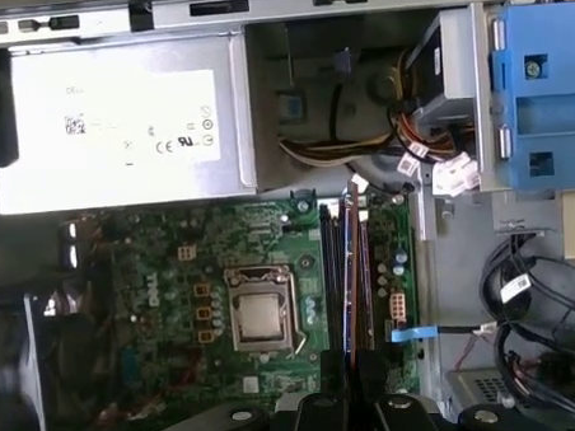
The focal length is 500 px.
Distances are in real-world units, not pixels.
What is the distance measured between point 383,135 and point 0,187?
0.253 meters

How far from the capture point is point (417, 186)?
1.263 feet

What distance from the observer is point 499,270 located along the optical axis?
0.387m

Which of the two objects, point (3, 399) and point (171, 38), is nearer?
point (171, 38)

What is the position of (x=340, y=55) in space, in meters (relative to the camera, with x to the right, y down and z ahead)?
(0.025, -0.076, 0.237)

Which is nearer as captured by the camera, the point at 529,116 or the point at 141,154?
the point at 529,116

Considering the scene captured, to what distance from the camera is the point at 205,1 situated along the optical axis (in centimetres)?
22.9

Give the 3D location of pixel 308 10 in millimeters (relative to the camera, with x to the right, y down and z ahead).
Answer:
(10, -92, 226)

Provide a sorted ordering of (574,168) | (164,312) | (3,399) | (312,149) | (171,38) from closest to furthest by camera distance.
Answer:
(574,168), (171,38), (3,399), (312,149), (164,312)

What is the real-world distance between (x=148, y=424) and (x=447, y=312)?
0.818 ft

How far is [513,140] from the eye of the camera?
0.221 meters

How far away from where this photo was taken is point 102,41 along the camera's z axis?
24.2 centimetres

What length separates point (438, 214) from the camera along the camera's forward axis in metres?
0.392

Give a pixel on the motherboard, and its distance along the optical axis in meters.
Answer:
[164, 267], 0.398 meters

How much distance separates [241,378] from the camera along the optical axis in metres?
0.400

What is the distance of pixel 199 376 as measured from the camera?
1.321ft

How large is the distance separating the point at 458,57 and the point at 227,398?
308 millimetres
